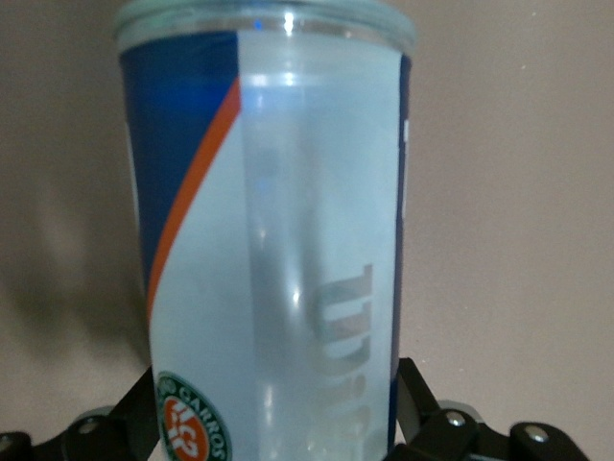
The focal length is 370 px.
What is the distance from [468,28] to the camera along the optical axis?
0.487 ft

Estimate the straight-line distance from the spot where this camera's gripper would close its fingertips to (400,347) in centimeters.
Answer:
5.3

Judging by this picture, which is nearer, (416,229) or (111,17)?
(111,17)

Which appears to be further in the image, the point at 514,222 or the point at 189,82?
the point at 514,222

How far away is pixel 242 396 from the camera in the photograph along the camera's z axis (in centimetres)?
9.5

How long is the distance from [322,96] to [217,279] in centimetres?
5.1

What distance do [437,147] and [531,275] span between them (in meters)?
0.079

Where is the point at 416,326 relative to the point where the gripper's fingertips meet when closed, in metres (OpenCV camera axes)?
(0.060, -0.017, 0.005)

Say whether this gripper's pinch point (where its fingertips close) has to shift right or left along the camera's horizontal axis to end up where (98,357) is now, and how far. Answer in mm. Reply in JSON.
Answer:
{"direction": "left", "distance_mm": 72}

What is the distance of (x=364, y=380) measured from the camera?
0.368 ft

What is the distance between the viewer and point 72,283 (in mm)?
138

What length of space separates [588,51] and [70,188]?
0.218 m

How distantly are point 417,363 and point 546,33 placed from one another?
0.504ft

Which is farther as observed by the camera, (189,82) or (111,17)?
(111,17)

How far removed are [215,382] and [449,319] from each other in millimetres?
117

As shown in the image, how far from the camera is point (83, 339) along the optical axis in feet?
0.468

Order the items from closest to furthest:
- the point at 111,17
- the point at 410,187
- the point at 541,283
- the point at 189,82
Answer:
the point at 189,82 < the point at 111,17 < the point at 410,187 < the point at 541,283

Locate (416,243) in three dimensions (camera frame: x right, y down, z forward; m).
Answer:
(0.047, 0.005, 0.161)

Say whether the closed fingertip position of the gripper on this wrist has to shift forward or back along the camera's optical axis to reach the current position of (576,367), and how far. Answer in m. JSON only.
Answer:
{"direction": "forward", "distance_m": 0.026}

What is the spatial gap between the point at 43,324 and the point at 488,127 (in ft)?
0.640

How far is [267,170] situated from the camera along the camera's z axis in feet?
0.283

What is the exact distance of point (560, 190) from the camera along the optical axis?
0.556ft

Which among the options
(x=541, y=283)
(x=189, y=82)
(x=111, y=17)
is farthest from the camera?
(x=541, y=283)

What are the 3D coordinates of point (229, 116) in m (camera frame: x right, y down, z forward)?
(-0.018, -0.026, 0.083)

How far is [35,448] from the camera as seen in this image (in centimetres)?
10.4

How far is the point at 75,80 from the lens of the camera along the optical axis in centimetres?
12.7

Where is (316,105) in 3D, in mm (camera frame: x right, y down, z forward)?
(2, -30, 88)
